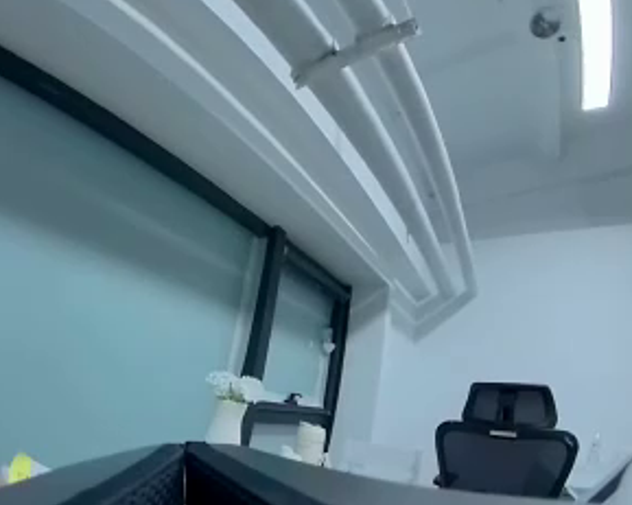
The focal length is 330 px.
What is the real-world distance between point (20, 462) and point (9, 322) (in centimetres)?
44.4

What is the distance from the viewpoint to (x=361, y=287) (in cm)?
222.5

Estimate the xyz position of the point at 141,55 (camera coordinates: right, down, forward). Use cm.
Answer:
(-40.5, -52.9, 70.5)

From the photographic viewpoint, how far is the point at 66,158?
0.770 metres

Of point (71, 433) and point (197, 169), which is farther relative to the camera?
point (197, 169)

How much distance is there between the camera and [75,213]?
2.568 feet

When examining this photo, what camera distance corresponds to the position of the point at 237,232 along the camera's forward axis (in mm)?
1449

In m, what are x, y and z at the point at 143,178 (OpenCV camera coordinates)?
(-0.576, -0.273, 1.022)

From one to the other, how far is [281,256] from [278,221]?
6.37 inches

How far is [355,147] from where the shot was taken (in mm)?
1347

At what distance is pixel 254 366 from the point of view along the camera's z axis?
1.333 m

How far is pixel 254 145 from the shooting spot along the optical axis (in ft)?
3.615

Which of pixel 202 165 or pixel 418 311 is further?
pixel 418 311

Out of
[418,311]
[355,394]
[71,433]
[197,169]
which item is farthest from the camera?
[418,311]

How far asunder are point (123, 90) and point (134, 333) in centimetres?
77.1

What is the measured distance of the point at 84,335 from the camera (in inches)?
30.07

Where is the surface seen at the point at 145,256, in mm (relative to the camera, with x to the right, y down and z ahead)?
(-556, 11, 995)

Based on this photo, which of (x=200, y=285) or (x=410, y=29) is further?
(x=200, y=285)

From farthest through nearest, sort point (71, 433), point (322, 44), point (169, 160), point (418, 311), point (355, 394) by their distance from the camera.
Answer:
point (418, 311) → point (355, 394) → point (169, 160) → point (322, 44) → point (71, 433)

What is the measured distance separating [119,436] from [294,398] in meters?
0.996

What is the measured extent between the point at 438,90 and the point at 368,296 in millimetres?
1564

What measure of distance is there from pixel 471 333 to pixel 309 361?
1.518 meters

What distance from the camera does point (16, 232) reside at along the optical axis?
61.6 centimetres
